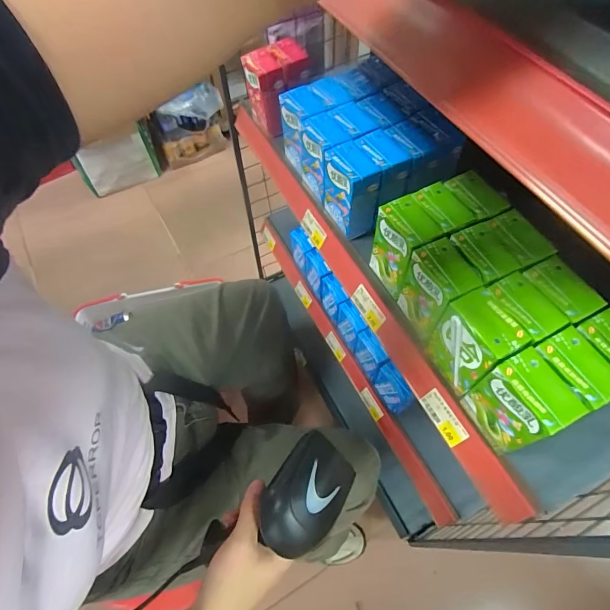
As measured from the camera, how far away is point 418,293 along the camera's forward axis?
425mm

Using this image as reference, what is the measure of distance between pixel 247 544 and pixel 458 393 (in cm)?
25.4

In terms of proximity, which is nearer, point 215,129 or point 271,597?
point 271,597

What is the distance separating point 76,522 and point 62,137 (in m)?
0.24

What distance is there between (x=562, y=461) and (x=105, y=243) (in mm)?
1565

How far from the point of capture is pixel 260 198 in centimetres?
91.5

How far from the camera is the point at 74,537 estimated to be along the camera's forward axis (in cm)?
25.9

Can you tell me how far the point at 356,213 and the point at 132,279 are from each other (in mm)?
1156

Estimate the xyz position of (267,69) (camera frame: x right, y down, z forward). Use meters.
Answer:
(-0.054, -0.343, 0.569)

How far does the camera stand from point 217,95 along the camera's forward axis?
1466 millimetres

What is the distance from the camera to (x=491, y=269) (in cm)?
38.0

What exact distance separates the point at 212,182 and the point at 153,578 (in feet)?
4.77

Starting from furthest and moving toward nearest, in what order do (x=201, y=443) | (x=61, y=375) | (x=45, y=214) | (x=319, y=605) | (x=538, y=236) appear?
1. (x=45, y=214)
2. (x=319, y=605)
3. (x=201, y=443)
4. (x=538, y=236)
5. (x=61, y=375)

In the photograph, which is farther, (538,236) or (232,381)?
(232,381)

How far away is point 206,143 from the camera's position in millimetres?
1637

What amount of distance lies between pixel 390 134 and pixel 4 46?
422 millimetres

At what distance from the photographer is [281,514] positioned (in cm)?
33.1

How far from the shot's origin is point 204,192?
1627 mm

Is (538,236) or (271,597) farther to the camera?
(271,597)

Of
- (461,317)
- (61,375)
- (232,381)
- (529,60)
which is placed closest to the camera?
(529,60)

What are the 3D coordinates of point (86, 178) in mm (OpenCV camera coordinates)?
(-846, -490, 1516)

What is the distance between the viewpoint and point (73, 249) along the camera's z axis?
1.48m

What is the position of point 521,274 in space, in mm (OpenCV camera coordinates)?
(209, -30, 376)
